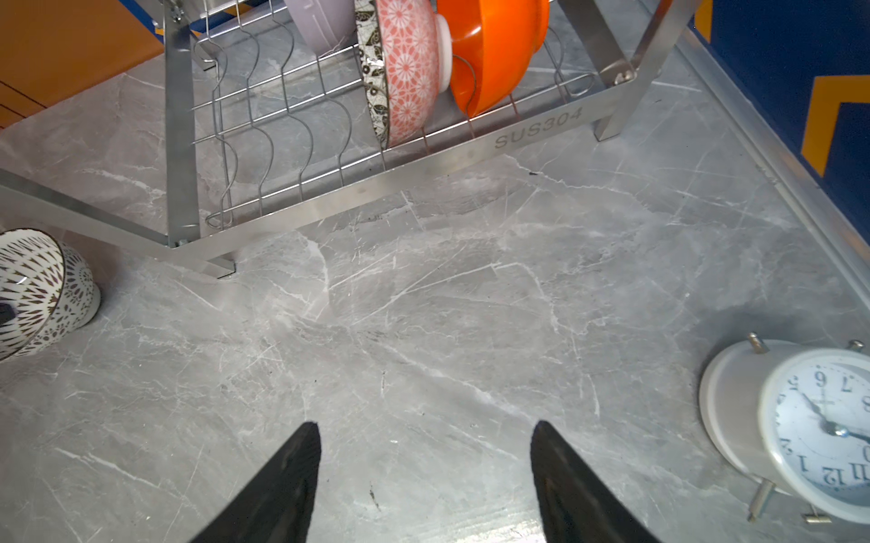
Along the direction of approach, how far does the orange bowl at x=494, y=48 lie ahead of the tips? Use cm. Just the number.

16.5

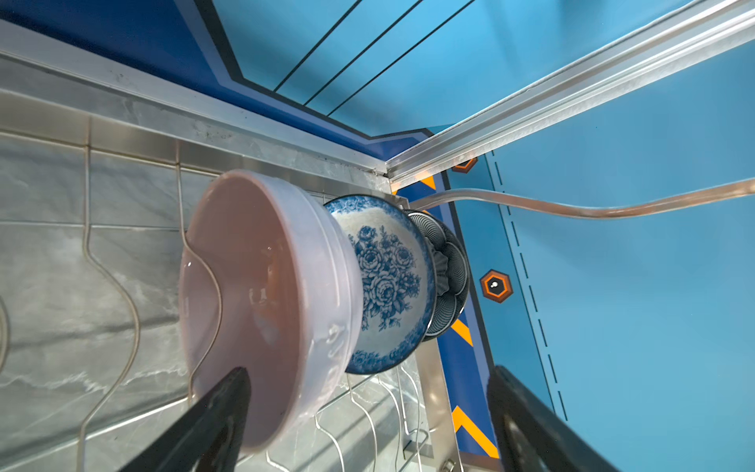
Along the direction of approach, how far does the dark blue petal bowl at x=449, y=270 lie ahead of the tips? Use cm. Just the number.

15.4

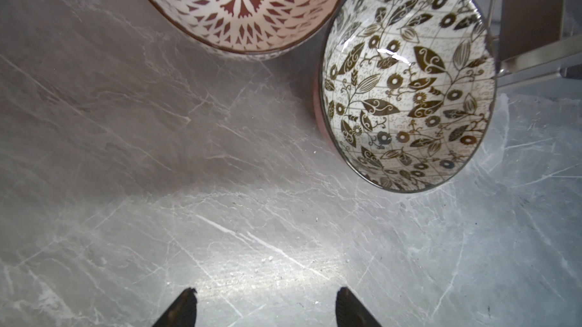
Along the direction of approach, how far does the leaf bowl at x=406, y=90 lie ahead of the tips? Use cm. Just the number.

11.7

